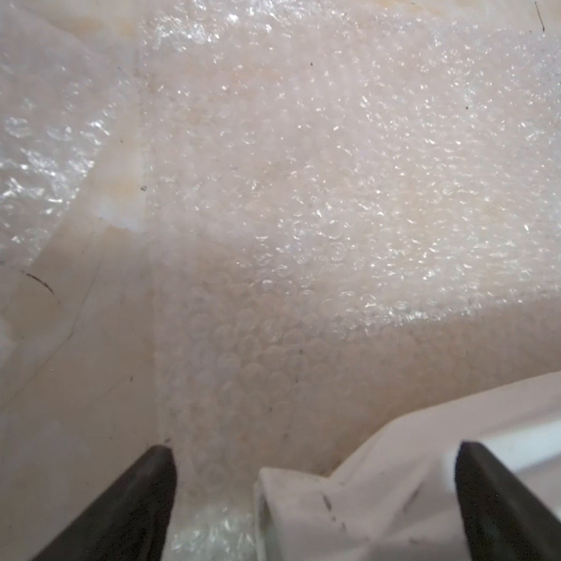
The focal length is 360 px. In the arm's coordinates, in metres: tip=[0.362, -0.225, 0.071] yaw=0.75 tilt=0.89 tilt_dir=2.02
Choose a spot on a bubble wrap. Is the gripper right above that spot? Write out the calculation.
Bubble wrap: at (388, 264)
Spot straight below the gripper: (263, 443)
Gap right in the picture ≈ 0.062 m
Gap up in the picture ≈ 0.079 m
Picture right, in the arm's axes = (cos(yaw), sin(yaw)) = (cos(0.75), sin(0.75)) = (0.732, 0.682)
Picture up, in the arm's axes = (-sin(yaw), cos(yaw)) = (-0.682, 0.732)
Move = gap right × picture right + gap up × picture up = 0.062 × (0.732, 0.682) + 0.079 × (-0.682, 0.732) = (-0.008, 0.100) m
New position = tip + move = (0.362, -0.225) + (-0.008, 0.100) = (0.354, -0.125) m
Length of the move = √((-0.008)² + 0.100²) = 0.100 m
Lined up (within 0.02 m)? 0.100 ≥ 0.02, so no
